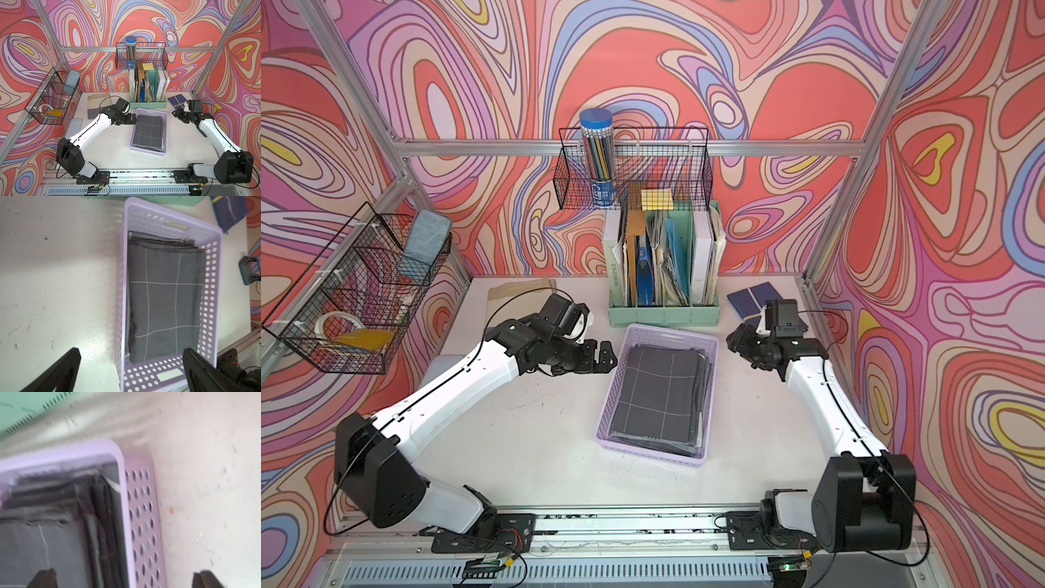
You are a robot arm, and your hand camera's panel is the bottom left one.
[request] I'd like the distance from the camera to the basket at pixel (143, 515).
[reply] 237 millimetres.
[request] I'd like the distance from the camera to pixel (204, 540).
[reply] 258 millimetres.
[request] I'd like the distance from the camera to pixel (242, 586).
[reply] 244 millimetres.
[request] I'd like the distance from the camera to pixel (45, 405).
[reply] 299 millimetres.
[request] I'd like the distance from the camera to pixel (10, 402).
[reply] 274 millimetres.
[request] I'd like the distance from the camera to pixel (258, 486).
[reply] 229 millimetres.
